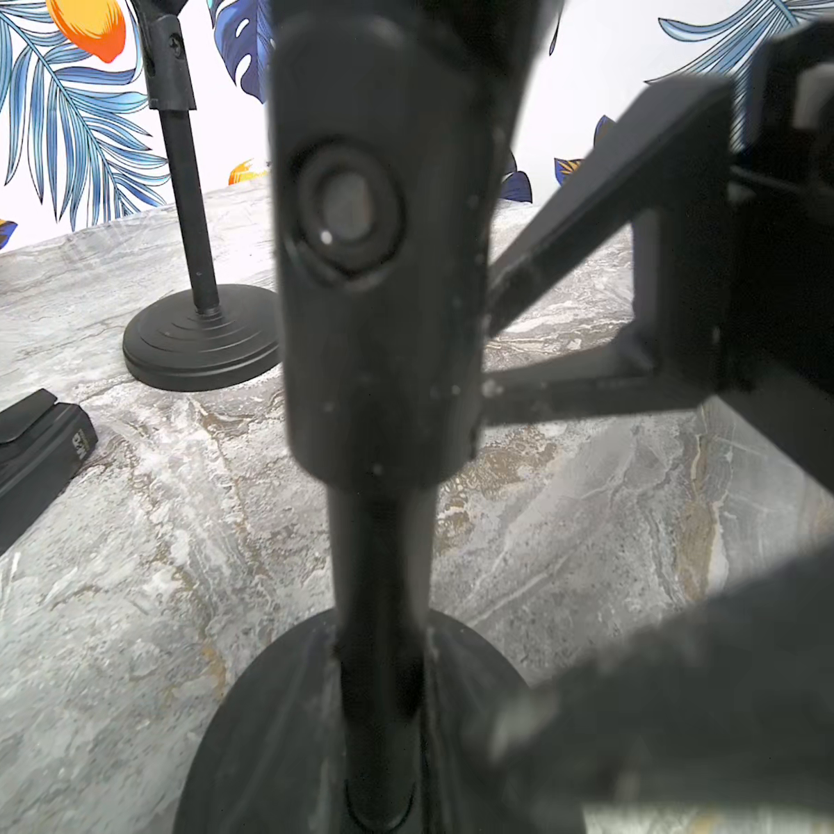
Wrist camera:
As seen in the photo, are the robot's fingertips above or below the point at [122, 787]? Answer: above
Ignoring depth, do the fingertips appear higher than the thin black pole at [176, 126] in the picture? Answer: no
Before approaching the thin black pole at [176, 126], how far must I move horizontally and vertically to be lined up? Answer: 0.116 metres to the left and 0.095 metres up
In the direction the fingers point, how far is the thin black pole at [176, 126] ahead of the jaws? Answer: 0.231 metres
